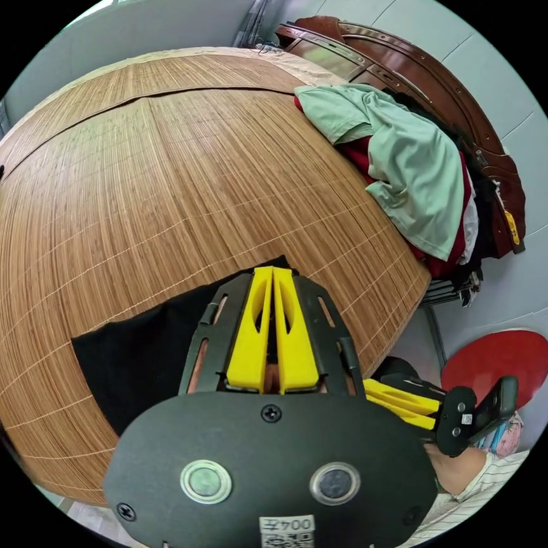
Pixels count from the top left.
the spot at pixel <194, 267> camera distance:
17.9 cm
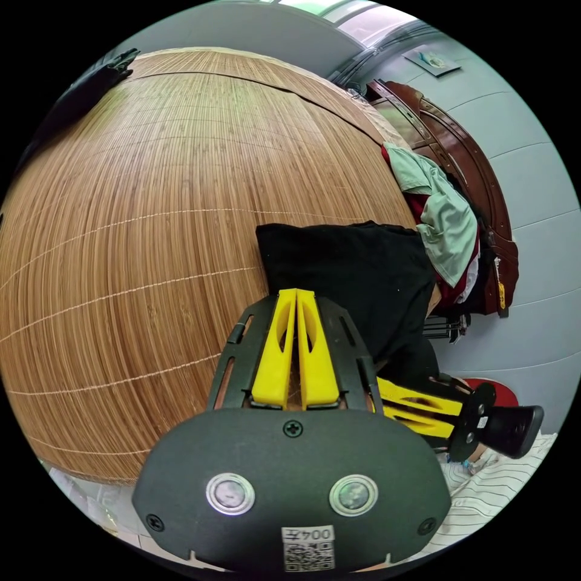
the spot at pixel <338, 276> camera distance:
20.6 cm
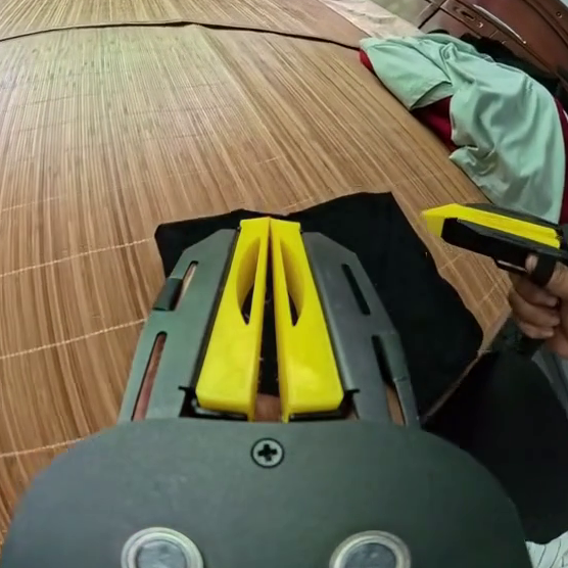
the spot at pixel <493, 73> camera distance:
38.0 cm
